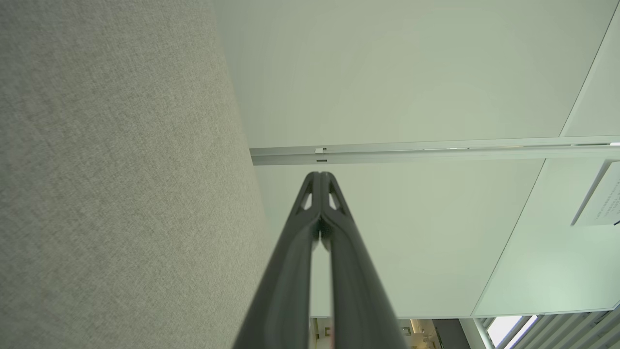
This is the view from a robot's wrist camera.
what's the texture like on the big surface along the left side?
It has a fine, speckled, fabric-like texture.
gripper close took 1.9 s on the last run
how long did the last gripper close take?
1.9 s
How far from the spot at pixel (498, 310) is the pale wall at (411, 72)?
1327 millimetres.
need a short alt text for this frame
Gripper in front of pale panels
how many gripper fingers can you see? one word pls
Two
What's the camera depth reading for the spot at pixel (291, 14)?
572 millimetres.
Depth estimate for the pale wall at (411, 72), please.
625 millimetres.
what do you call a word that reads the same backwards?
A palindrome
